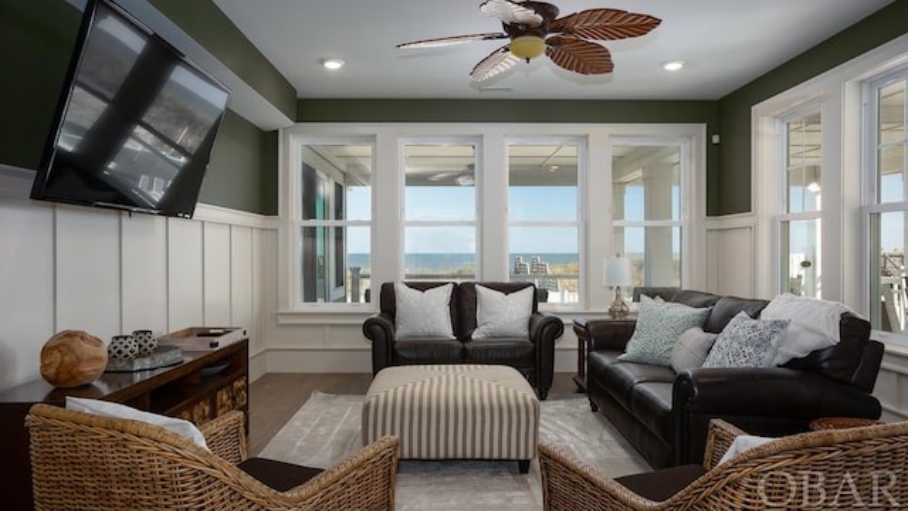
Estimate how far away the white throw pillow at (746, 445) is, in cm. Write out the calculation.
Edges: (717, 464), (774, 438)
Real span ~ 13.5 cm
Apparent span = sqrt((774 - 717)**2 + (464 - 438)**2) = 63 px
Focal length ~ 510 px
Depth = focal length * real span / apparent span = 510 * 13.5 / 63 = 109.3 cm
